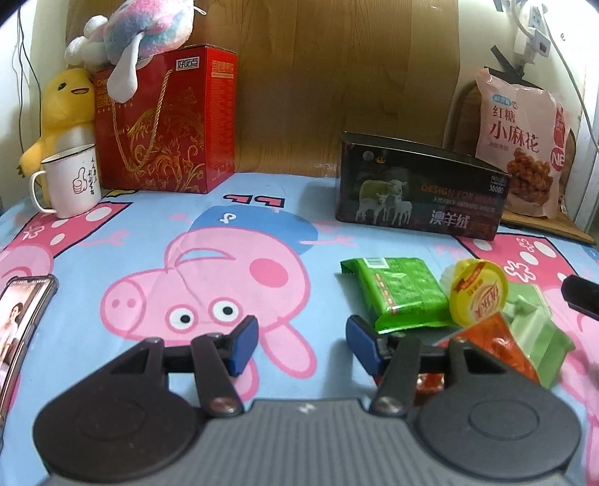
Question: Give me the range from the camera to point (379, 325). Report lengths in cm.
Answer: The camera is 16.0 centimeters from point (379, 325).

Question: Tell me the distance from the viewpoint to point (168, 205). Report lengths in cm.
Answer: It's 30.8 centimeters away.

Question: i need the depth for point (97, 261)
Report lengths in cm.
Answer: 20.4 centimeters or so.

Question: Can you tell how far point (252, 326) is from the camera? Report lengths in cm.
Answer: The depth is 13.3 centimeters.

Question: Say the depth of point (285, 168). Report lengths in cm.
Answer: Roughly 45.2 centimeters from the viewpoint.

